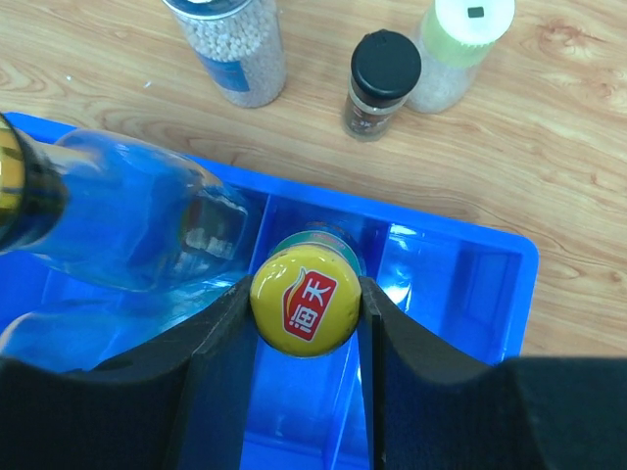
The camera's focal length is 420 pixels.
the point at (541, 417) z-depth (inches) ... 1.2
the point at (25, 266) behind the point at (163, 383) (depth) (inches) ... 9.6
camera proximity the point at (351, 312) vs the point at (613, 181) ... point at (351, 312)
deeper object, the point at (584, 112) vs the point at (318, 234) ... point at (584, 112)
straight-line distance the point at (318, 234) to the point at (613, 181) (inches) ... 12.2
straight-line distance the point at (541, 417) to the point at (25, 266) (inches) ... 13.9
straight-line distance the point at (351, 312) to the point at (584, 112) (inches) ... 13.1
